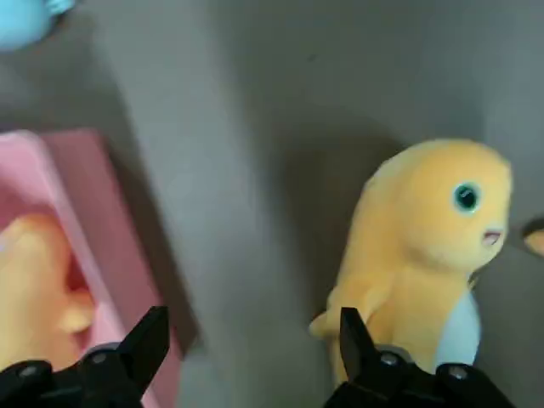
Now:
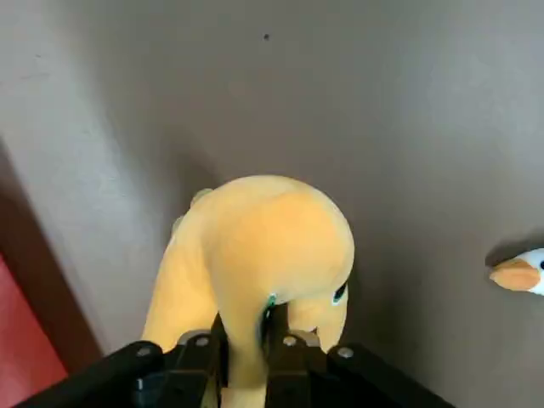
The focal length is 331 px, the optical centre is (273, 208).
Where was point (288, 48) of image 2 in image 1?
[327, 64]
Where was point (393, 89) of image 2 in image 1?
[412, 89]
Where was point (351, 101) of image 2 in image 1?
[378, 101]
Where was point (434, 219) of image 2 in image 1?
hidden
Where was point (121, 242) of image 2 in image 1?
[206, 216]
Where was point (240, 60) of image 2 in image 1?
[292, 76]
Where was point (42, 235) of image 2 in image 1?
[152, 210]
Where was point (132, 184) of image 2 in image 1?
[215, 171]
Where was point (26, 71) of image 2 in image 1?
[151, 94]
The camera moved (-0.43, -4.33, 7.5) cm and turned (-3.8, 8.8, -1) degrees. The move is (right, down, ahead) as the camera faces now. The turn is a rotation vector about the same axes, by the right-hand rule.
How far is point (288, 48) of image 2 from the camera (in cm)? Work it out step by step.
Same point in image 1: (327, 64)
Lens distortion: small
Corrected for the turn = (327, 64) rotated by (3.8, -8.8, 1) degrees = (279, 40)
Disparity in x = 279 - 288 = -9 px, too small to triangulate
Depth ~ 22.1 cm
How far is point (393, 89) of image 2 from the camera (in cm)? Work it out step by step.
Same point in image 1: (412, 89)
Lens distortion: small
Corrected for the turn = (412, 89) rotated by (3.8, -8.8, 1) degrees = (360, 72)
Disparity in x = 360 - 393 = -33 px
Pixels from centre = 360 - 273 = 87 px
Depth = (focal length * move right - pixels from centre * move ahead) / disparity = (331 * (-0.43) - 87 * 7.5) / (-33) = (-142.33 - 652.5) / (-33) = -794.83 / (-33) = 24.1 cm
